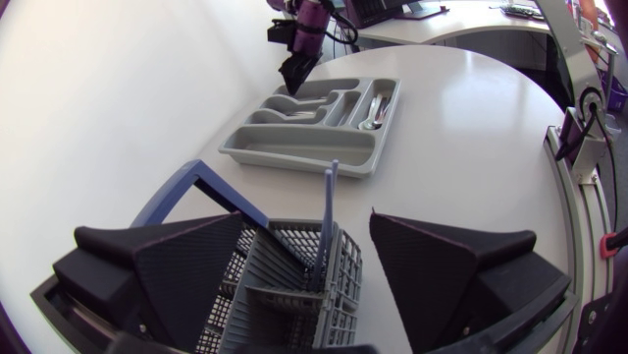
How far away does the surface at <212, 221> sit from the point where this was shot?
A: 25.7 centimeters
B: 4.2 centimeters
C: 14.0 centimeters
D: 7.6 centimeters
D
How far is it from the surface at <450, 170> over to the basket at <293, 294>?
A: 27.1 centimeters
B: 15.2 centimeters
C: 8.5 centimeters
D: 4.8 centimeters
A
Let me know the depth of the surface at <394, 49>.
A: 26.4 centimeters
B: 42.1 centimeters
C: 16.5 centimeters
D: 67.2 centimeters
D
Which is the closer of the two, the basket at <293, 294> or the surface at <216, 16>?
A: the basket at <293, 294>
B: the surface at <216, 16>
A
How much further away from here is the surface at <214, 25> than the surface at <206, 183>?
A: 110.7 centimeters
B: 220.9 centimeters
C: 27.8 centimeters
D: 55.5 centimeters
D
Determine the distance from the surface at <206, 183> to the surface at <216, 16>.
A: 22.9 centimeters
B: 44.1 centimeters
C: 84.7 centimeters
C
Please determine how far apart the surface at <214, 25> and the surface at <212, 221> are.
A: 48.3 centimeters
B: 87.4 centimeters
B
